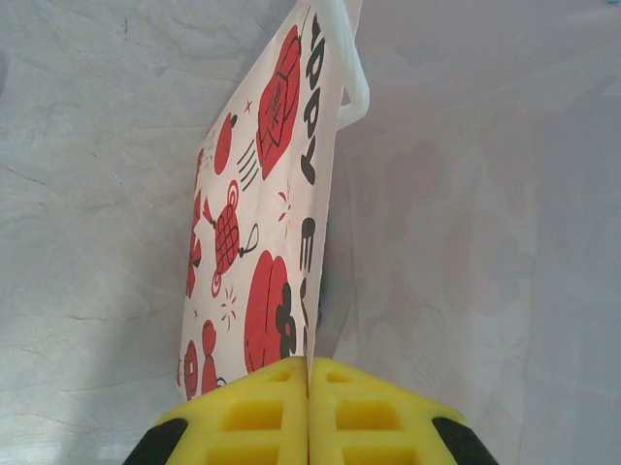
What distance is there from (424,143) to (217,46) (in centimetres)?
21.2

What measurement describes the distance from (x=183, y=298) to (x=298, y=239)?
0.238m

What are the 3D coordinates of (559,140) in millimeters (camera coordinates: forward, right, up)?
(436, 294, 108)

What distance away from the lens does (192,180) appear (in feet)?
1.047

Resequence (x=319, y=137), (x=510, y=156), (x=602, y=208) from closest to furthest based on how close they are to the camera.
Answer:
(x=319, y=137) → (x=510, y=156) → (x=602, y=208)

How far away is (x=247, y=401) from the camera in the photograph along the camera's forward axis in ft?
0.230

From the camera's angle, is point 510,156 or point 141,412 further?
point 510,156

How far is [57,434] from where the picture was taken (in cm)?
27.1

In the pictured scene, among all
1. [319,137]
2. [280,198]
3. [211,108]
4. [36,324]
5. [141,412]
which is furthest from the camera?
[211,108]

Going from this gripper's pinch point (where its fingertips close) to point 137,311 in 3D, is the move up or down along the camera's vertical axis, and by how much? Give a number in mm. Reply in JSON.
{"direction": "down", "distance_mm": 26}

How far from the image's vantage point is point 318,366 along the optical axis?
0.271ft

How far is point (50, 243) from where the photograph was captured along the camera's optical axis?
27.5cm

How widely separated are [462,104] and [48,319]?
0.421 m

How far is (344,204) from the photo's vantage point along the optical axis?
357mm

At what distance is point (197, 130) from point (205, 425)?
0.974ft

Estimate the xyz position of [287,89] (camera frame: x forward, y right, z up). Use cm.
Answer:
(12.5, -0.6, 4.8)

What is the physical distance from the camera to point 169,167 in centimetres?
31.2

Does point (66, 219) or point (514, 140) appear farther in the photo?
point (514, 140)

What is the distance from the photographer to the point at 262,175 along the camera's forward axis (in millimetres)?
142

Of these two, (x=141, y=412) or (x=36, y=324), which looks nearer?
(x=36, y=324)

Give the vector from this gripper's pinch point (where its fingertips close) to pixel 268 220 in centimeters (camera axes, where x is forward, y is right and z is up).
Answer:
(3.8, -1.3, 4.0)

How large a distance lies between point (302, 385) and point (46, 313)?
10.76 inches

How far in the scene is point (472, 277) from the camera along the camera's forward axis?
22.1 cm

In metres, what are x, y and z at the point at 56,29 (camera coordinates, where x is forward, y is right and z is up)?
(0.282, -0.186, 0.153)

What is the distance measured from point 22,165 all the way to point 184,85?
13.6 centimetres

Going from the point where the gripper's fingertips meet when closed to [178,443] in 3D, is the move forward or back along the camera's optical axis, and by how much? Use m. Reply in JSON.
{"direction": "back", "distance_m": 0.036}

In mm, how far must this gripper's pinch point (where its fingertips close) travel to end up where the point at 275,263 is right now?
39
